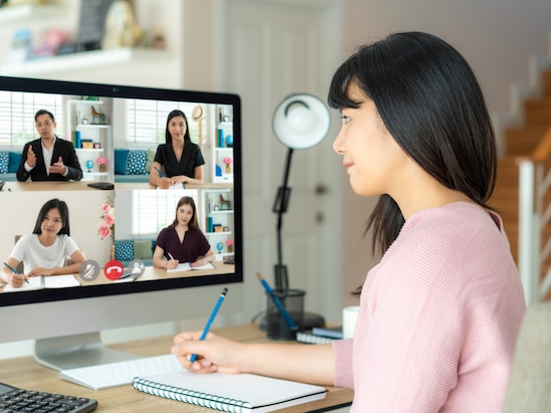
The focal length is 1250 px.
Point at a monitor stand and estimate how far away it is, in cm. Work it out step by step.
Location: (76, 352)
Opposite edges: (34, 351), (138, 356)
Size in pixels = √((138 - 34)² + (356 - 351)²) = 104 px
True size ≈ 19.6 cm
Distance = focal length × true size / size in pixels = 1250 × 19.6 / 104 = 235.6 cm
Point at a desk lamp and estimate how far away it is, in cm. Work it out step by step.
Location: (300, 136)
Opposite edges: (300, 93), (300, 327)
Size in pixels = 327 - 93 = 234 px
True size ≈ 51.1 cm
Distance = focal length × true size / size in pixels = 1250 × 51.1 / 234 = 273.0 cm
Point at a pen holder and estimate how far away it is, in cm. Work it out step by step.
Location: (278, 317)
Opposite edges: (274, 339), (293, 289)
Size in pixels = √((293 - 274)² + (339 - 289)²) = 53 px
True size ≈ 10.9 cm
Distance = focal length × true size / size in pixels = 1250 × 10.9 / 53 = 257.1 cm
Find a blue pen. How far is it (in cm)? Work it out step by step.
Location: (210, 321)
Opposite edges: (190, 362), (226, 287)
Size in pixels = √((226 - 190)² + (362 - 287)²) = 83 px
True size ≈ 14.9 cm
Distance = focal length × true size / size in pixels = 1250 × 14.9 / 83 = 224.4 cm
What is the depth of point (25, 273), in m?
2.16
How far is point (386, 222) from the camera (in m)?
2.15
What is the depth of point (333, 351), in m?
2.18
